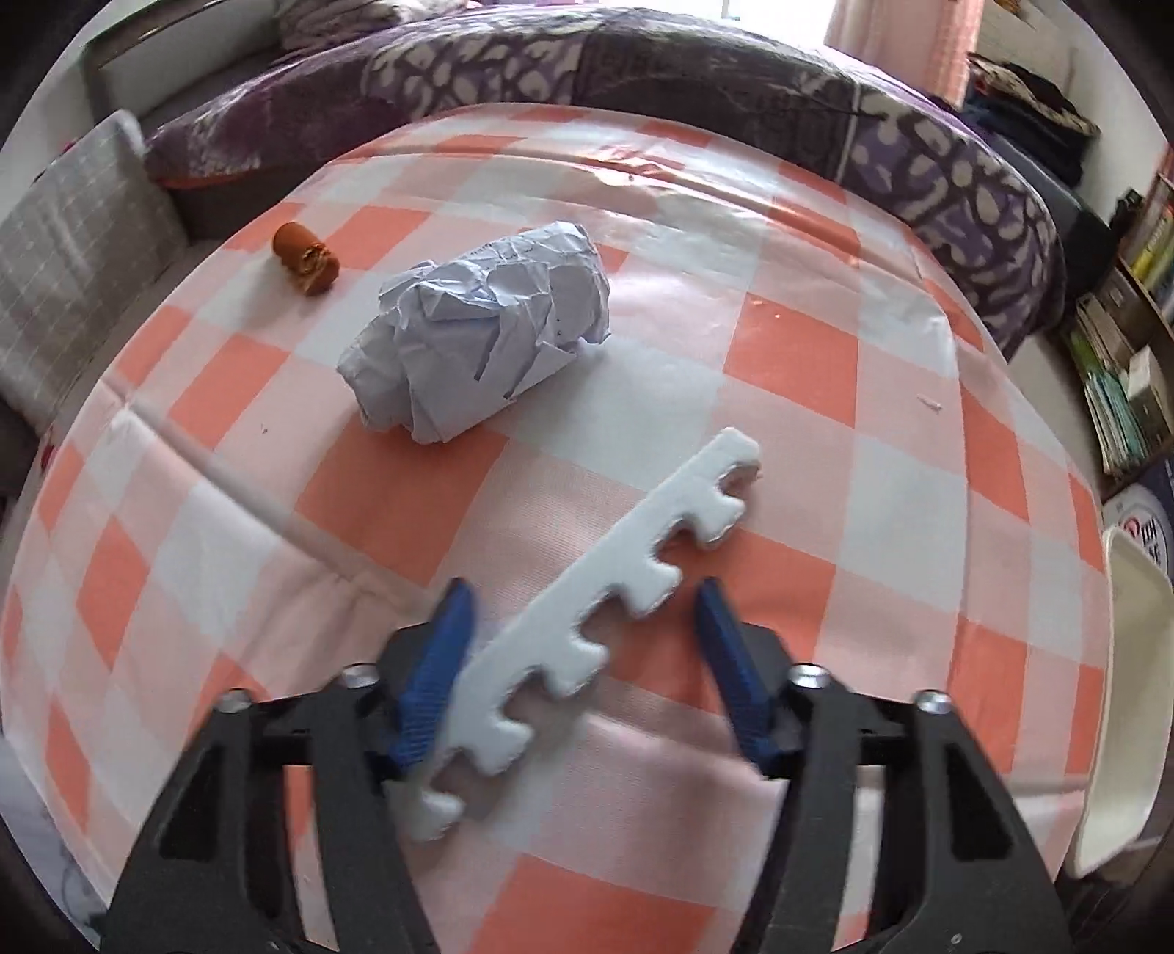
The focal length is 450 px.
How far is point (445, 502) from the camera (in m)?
0.133
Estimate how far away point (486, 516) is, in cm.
13.2
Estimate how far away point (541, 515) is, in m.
0.133
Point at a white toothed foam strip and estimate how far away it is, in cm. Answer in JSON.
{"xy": [616, 579], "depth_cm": 11.4}
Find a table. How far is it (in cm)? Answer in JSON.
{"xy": [799, 352], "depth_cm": 16.7}
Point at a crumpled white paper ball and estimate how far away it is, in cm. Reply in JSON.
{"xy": [483, 330], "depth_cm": 11.1}
